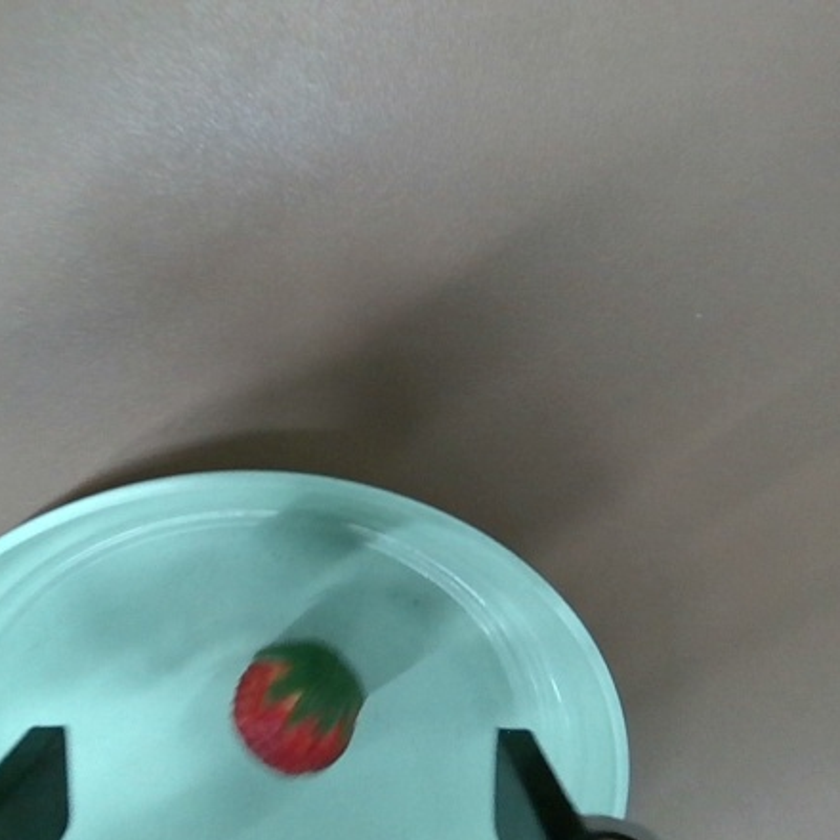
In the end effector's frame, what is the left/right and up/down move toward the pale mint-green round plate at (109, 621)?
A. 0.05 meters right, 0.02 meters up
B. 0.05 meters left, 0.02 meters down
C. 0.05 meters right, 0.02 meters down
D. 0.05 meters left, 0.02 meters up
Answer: D
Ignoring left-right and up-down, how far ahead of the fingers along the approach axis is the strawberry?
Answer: 0.01 meters
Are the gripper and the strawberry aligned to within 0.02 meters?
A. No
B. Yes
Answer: B
